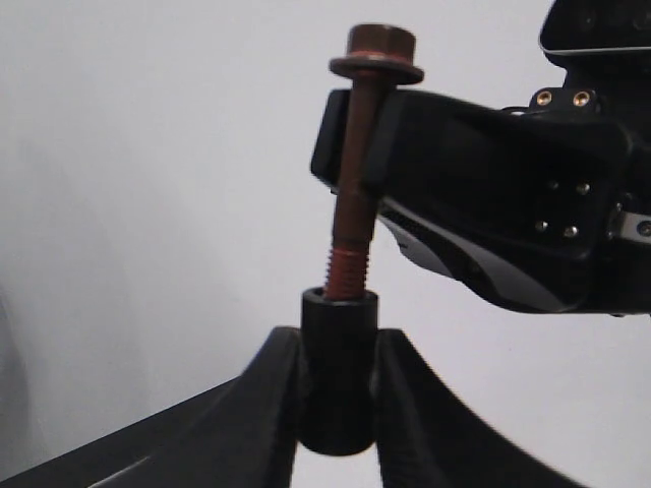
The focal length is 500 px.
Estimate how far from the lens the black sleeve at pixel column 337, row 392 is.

11 cm

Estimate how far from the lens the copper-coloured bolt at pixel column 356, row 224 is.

11 cm

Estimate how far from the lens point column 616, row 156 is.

13 cm

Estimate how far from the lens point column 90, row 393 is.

107 cm

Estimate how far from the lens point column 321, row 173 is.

12 cm

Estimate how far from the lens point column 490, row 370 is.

67 cm

